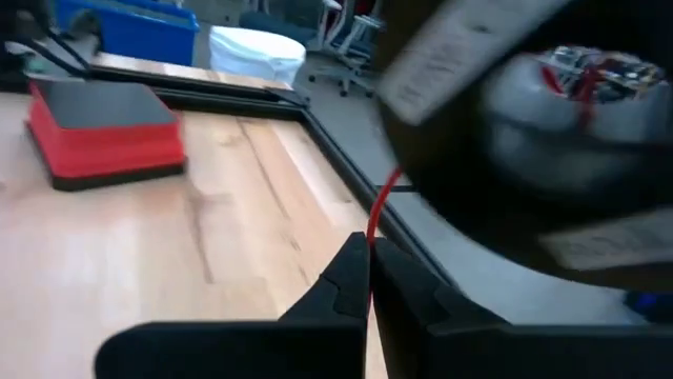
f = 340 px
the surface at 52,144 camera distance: 27.3 centimeters
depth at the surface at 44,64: 38.7 centimeters
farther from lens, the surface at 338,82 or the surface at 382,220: the surface at 338,82
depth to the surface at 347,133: 256.0 centimeters
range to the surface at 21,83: 36.5 centimeters
